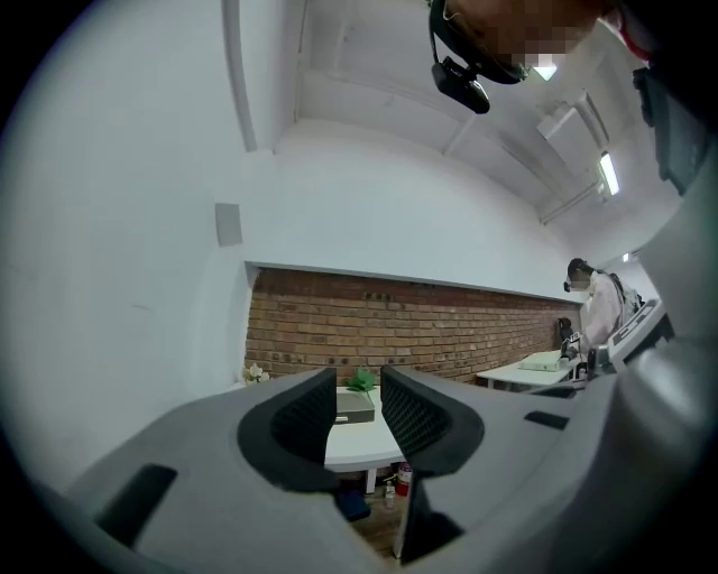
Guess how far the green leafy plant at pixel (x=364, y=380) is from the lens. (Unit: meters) 0.838 m
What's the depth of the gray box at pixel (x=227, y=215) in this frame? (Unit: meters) 0.699 m
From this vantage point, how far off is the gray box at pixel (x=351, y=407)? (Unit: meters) 0.517 m
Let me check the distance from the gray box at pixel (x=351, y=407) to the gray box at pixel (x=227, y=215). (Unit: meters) 1.039 m
